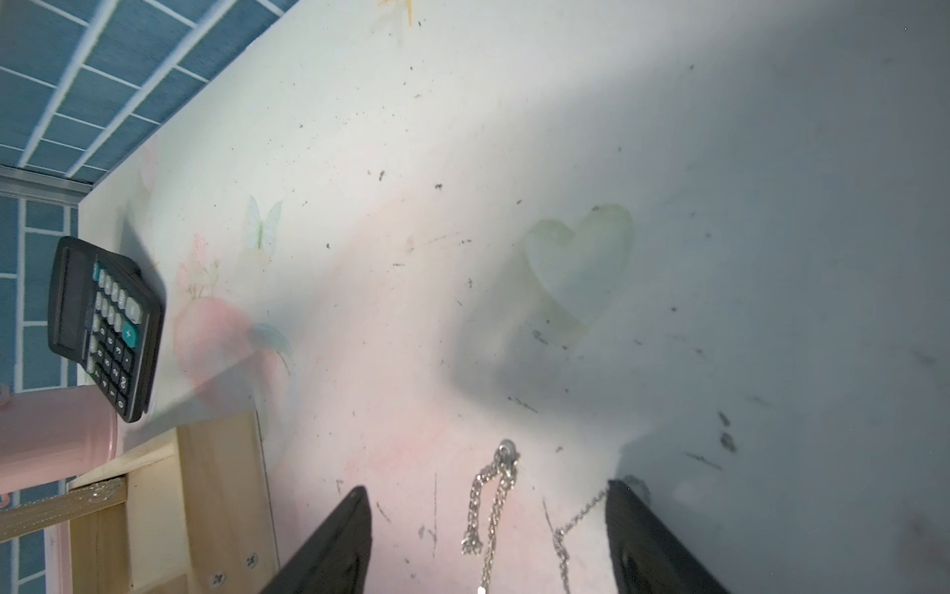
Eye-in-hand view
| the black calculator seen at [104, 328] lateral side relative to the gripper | Left. |
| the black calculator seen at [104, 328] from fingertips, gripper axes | Left: 13.8 inches, down: 2.6 inches, forward: 8.0 inches. |
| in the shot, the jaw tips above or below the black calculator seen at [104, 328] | Below. |
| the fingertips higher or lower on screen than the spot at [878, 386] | Lower. |
